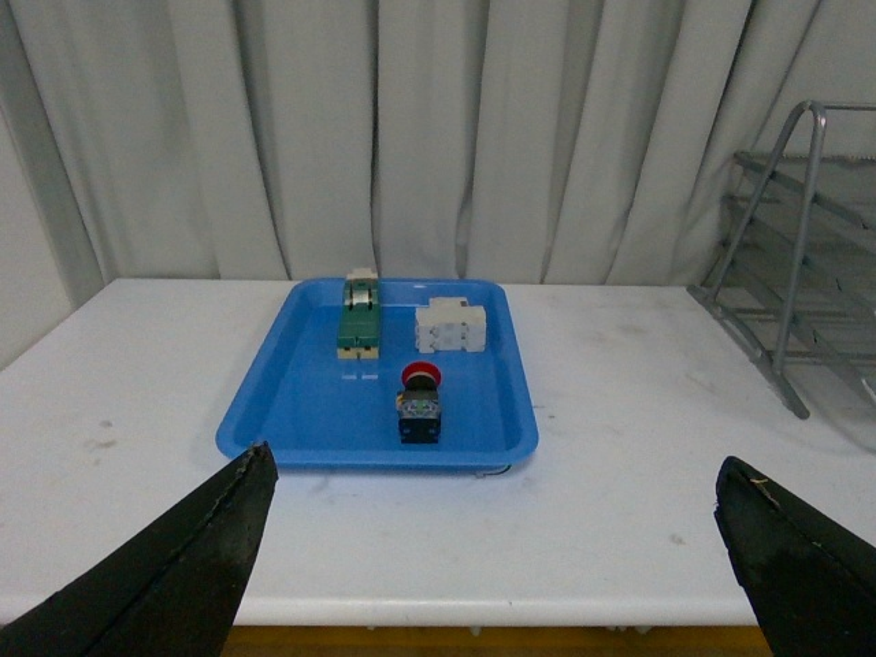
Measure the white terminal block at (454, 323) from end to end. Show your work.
Physical span ≈ 7.4 cm
Edges: (417, 325), (485, 323)
Span in pixels = √((485 − 417)² + (325 − 323)²) = 68 px
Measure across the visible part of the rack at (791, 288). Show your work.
Physical span ≈ 27.8 cm
Edges: (782, 129), (782, 396)
Span in pixels = 396 − 129 = 267 px
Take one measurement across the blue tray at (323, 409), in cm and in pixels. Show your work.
Physical span ≈ 26.2 cm
Edges: (249, 372), (524, 375)
Span in pixels = √((524 − 249)² + (375 − 372)²) = 275 px
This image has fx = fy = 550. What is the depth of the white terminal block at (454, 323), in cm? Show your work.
Depth = focal length × physical span / span in pixels = 550 × 7.4 / 68 = 59.9 cm
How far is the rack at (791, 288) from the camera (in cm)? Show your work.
Depth = focal length × physical span / span in pixels = 550 × 27.8 / 267 = 57.3 cm
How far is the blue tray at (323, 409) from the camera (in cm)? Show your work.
Depth = focal length × physical span / span in pixels = 550 × 26.2 / 275 = 52.4 cm
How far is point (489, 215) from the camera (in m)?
0.694
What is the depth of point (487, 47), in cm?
58.1
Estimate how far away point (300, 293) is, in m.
0.664
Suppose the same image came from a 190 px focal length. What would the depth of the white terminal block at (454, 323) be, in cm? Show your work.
Depth = focal length × physical span / span in pixels = 190 × 7.4 / 68 = 20.7 cm
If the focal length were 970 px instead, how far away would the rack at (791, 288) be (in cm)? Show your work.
Depth = focal length × physical span / span in pixels = 970 × 27.8 / 267 = 101.0 cm
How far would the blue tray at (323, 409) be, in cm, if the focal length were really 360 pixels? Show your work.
Depth = focal length × physical span / span in pixels = 360 × 26.2 / 275 = 34.3 cm
